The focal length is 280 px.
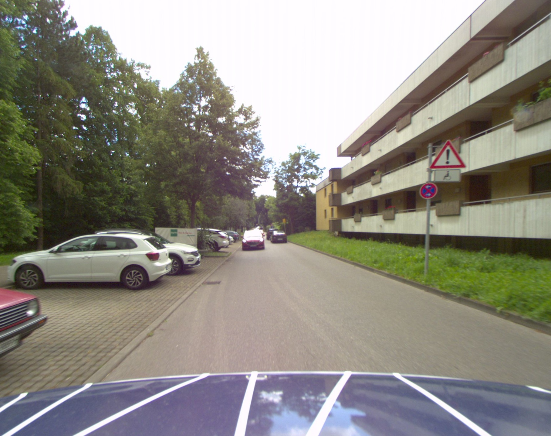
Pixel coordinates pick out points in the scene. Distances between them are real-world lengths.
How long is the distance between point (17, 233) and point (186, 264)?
631 inches

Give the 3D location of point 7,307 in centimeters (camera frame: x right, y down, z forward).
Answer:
(-320, 106, 298)

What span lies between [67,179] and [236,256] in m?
14.0

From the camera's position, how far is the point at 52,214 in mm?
20659

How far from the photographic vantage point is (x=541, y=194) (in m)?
11.1

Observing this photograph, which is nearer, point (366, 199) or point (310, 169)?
point (366, 199)

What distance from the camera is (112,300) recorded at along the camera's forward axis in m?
6.24

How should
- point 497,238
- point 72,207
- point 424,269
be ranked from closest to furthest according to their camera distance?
1. point 424,269
2. point 497,238
3. point 72,207

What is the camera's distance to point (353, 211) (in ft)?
102

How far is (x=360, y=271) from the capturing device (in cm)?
1058

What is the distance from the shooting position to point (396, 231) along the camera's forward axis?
60.3ft

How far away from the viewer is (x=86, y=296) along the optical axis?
6481 millimetres

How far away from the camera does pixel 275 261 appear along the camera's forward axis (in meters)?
14.0

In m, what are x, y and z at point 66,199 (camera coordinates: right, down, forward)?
(-16.46, -1.47, 20.59)

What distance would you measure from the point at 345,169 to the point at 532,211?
19912 mm

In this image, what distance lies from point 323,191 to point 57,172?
28.7 meters

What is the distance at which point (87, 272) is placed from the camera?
6.51 meters

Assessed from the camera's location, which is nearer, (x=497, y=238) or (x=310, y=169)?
(x=497, y=238)

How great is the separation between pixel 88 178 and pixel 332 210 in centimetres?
2533

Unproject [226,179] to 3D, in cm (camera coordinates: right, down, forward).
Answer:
(-303, -226, 1655)

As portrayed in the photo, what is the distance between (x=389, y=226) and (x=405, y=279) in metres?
12.1

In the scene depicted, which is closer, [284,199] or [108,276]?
[108,276]

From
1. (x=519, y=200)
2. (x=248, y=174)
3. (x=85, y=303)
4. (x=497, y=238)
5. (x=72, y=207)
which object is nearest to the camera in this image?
(x=85, y=303)
